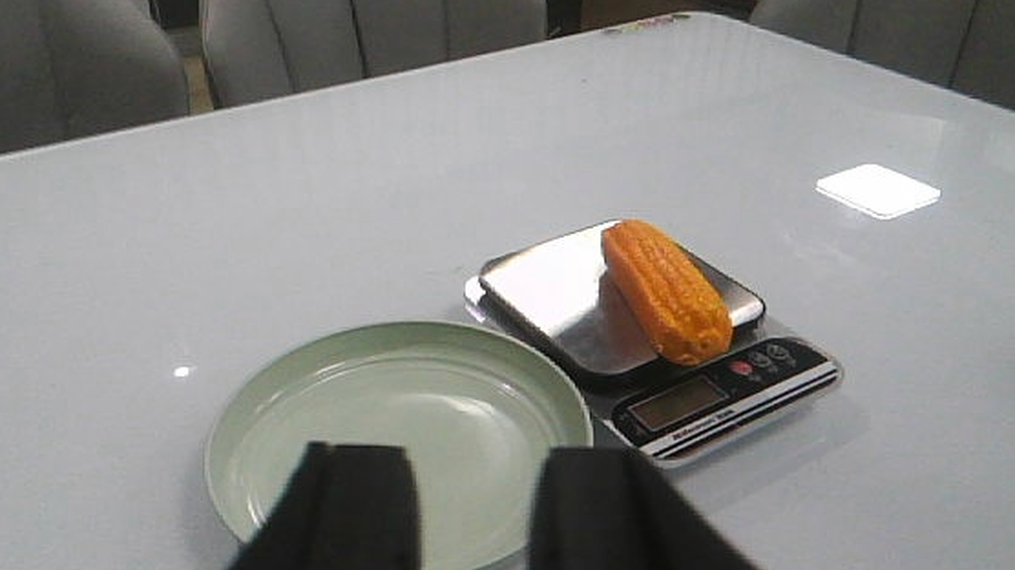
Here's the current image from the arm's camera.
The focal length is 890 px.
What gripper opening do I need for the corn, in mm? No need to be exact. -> 42 mm.
